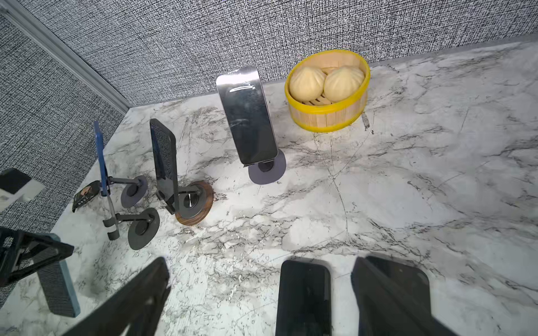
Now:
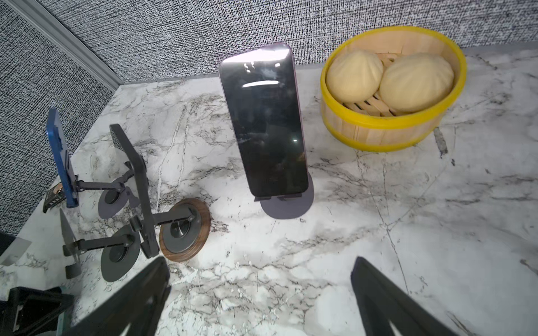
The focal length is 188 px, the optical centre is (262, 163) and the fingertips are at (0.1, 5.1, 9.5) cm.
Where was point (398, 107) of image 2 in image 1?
[334, 99]
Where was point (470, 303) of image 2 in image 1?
[380, 211]
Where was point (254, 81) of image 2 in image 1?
[236, 87]
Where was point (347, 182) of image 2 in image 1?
[308, 154]
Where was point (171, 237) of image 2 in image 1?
[184, 207]
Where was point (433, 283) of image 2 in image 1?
[360, 204]
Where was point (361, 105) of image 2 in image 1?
[313, 102]
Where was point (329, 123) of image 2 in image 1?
[294, 116]
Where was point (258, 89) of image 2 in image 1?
[240, 92]
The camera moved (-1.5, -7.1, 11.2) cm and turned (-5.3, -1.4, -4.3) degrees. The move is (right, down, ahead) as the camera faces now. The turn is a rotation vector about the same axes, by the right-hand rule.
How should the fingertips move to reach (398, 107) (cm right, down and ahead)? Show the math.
In image 1: (334, 99)
Lens distortion: small
Corrected for the turn = (334, 99) rotated by (5.3, 1.4, 4.3) degrees = (348, 84)
Parallax in x = 348 - 398 = -50 px
Pixels from centre = 348 - 262 = 86 px
Depth = (focal length · move right - pixels from centre · move ahead) / parallax = (188 · (-1.5) - 86 · 11.2) / (-50) = (-282 - 963.2) / (-50) = -1245.2 / (-50) = 24.9 cm
Right of the camera ≈ 18.2 cm
Down from the camera ≈ -6.9 cm
Offset = (right, down, depth) - fingertips = (18.2, -6.9, 24.9) - (0.1, 5.1, 9.5) = (18.1, -12.0, 15.4) cm
Is that point where the fingertips would close? no
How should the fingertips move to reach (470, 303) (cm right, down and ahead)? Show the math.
In image 1: (380, 211)
Lens distortion: small
Corrected for the turn = (380, 211) rotated by (5.3, 1.4, 4.3) degrees = (381, 202)
Parallax in y = 202 - 303 = -101 px
Pixels from centre = 202 - 163 = 39 px
Depth = (focal length · move down - pixels from centre · move ahead) / parallax = (188 · (-7.1) - 39 · 11.2) / (-101) = (-1334.8 - 436.8) / (-101) = -1771.6 / (-101) = 17.5 cm
Right of the camera ≈ 19.4 cm
Down from the camera ≈ 12.2 cm
Offset = (right, down, depth) - fingertips = (19.4, 12.2, 17.5) - (0.1, 5.1, 9.5) = (19.3, 7.1, 8.0) cm
Is that point where the fingertips would close? no
